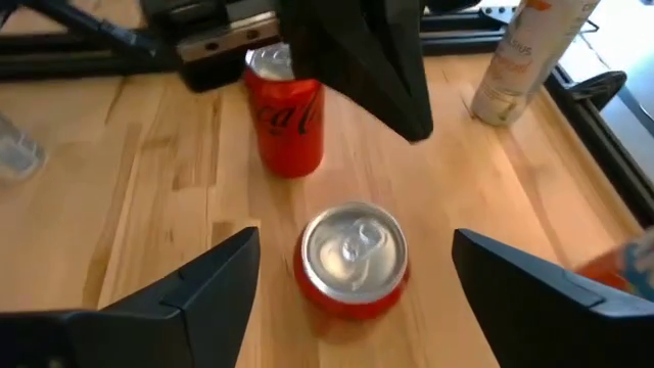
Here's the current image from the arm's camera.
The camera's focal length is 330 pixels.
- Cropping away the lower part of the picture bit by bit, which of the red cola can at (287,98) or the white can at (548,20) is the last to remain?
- The white can
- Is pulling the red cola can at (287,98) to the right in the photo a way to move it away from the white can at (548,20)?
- No
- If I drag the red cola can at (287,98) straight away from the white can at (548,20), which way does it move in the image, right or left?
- Left
